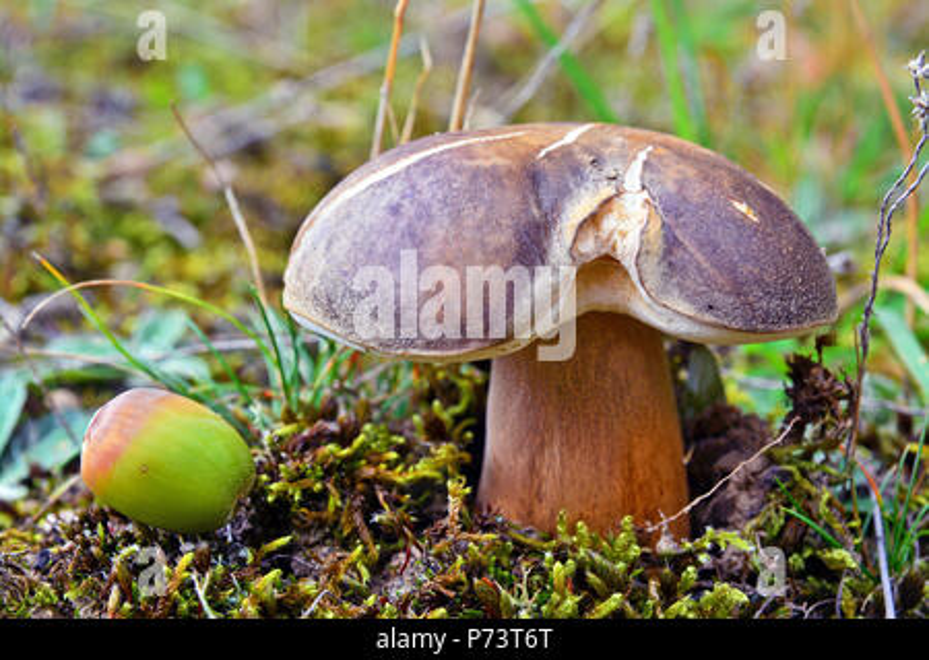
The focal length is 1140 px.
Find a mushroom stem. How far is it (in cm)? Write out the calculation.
Location: (587, 432)
Edges: (508, 516), (663, 347)
Apparent size = √((663 - 508)² + (516 - 347)²) = 229 px
True size ≈ 3.6 cm
Depth = focal length × true size / apparent size = 1140 × 3.6 / 229 = 17.9 cm
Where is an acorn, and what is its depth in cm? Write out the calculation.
Location: (166, 460)
Edges: (85, 434), (248, 489)
Apparent size = √((248 - 85)² + (489 - 434)²) = 172 px
True size ≈ 2.4 cm
Depth = focal length × true size / apparent size = 1140 × 2.4 / 172 = 15.9 cm
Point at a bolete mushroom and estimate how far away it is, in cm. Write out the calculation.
Location: (577, 269)
Edges: (296, 248), (828, 322)
Apparent size = √((828 - 296)² + (322 - 248)²) = 537 px
True size ≈ 7.5 cm
Depth = focal length × true size / apparent size = 1140 × 7.5 / 537 = 15.9 cm
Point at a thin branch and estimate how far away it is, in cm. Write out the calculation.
Location: (232, 209)
Edges: (172, 104), (267, 306)
Apparent size = √((267 - 172)² + (306 - 104)²) = 223 px
True size ≈ 4.0 cm
Depth = focal length × true size / apparent size = 1140 × 4.0 / 223 = 20.4 cm
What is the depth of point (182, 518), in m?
0.16
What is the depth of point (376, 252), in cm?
15.4
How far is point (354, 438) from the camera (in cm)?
19.2
